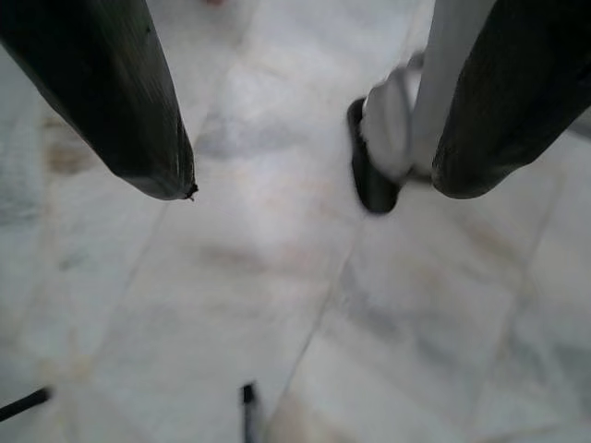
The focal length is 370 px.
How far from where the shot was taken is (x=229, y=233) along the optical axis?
2.061 ft

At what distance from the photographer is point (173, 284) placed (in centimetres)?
63.0

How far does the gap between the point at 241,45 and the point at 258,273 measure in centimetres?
39.7

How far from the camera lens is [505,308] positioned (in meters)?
0.604

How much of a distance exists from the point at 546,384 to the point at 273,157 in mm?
580

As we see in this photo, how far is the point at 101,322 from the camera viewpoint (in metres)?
0.634

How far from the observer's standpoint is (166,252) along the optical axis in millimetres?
634

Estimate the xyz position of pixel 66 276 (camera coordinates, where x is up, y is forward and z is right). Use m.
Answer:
(-0.087, 0.643, -0.401)

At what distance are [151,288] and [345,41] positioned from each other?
21.15 inches

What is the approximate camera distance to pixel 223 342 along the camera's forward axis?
0.619m

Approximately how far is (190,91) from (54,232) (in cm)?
34.5

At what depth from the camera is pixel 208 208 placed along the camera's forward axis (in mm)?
633

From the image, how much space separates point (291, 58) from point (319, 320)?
1.474 ft

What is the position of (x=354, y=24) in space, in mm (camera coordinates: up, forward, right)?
(348, 636, 99)

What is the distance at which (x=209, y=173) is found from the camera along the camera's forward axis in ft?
2.090

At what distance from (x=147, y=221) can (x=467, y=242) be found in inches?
21.34

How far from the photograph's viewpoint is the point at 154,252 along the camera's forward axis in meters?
0.636

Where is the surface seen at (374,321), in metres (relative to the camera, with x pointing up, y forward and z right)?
(-0.156, 0.610, 0.128)
